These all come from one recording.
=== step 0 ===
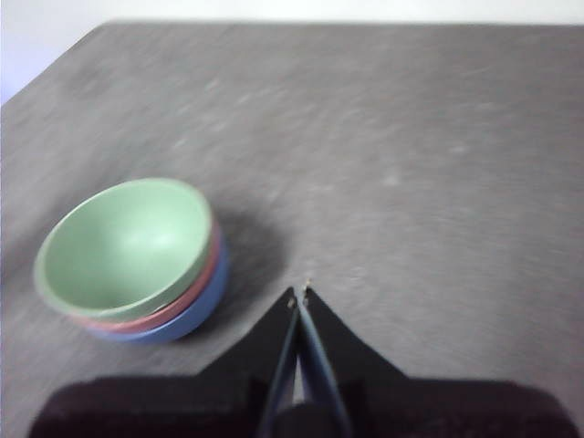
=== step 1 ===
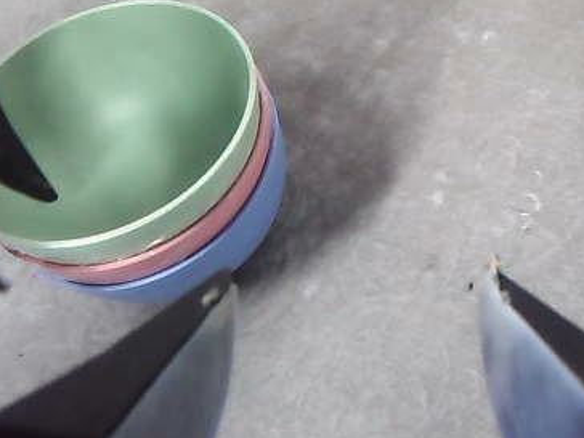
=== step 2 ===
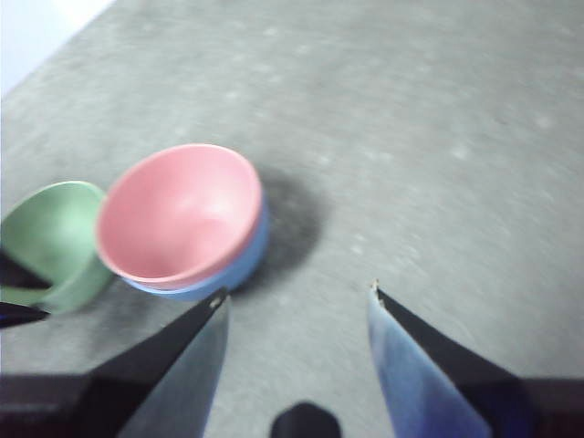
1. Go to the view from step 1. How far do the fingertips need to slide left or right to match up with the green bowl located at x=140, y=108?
left 127 millimeters
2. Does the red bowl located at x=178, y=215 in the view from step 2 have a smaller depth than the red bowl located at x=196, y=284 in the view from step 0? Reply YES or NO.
NO
